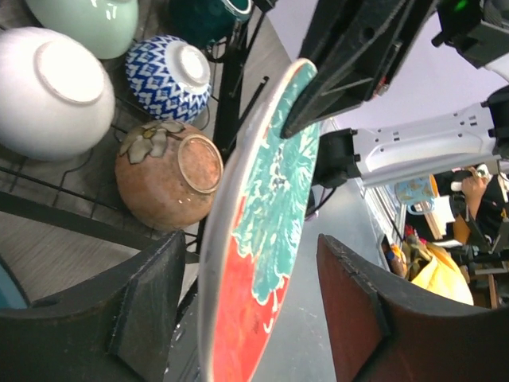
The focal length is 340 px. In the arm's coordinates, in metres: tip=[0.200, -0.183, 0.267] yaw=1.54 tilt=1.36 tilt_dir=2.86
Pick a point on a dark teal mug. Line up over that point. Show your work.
Dark teal mug: pixel (204, 19)
Going straight down, the gripper lands at: (225, 239)
Error right in the image ≈ 0.104 m, after correcting for the viewing angle (in raw pixels, the point is left of the landing spot)
Error up in the image ≈ 0.344 m
Image right, in the arm's axes = (cos(yaw), sin(yaw)) = (cos(1.54), sin(1.54)) = (0.031, 1.000)
Image up, in the arm's axes = (-sin(yaw), cos(yaw)) = (-1.000, 0.031)
Move = error right × image right + error up × image up = 0.104 × (0.031, 1.000) + 0.344 × (-1.000, 0.031) = (-0.341, 0.115) m
New position = tip + move = (0.200, -0.183) + (-0.341, 0.115) = (-0.141, -0.068) m
Length of the move = √((-0.341)² + 0.115²) = 0.360 m
Already lined up (within 0.02 m)? 0.360 ≥ 0.02, so no
